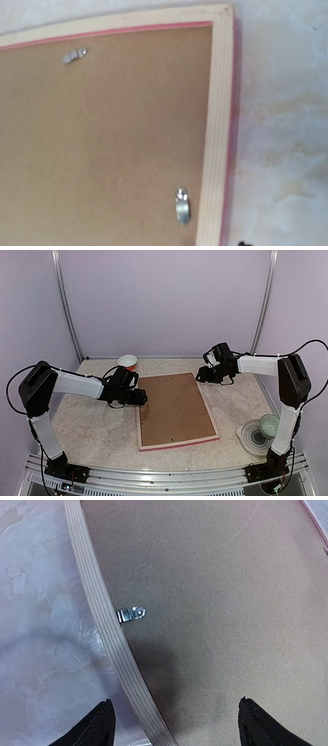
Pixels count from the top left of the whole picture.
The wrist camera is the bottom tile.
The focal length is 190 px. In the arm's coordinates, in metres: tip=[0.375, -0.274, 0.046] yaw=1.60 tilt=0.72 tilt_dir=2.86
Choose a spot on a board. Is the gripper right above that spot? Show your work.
Board: at (226, 606)
Where the gripper would land: (165, 701)
Offset right in the picture: about 0.049 m
Offset up in the picture: about 0.068 m
Picture right, in the arm's axes = (cos(yaw), sin(yaw)) = (cos(1.60), sin(1.60)) = (-0.029, 1.000)
Picture up, in the arm's axes = (-sin(yaw), cos(yaw)) = (-1.000, -0.029)
Move = offset right * picture right + offset up * picture up = 0.049 * (-0.029, 1.000) + 0.068 * (-1.000, -0.029) = (-0.069, 0.047) m
Target = tip + move = (0.375, -0.274) + (-0.069, 0.047) = (0.306, -0.227) m
Length of the move = sqrt((-0.069)^2 + 0.047^2) = 0.083 m
Lined up (within 0.02 m)? 0.083 >= 0.02, so no
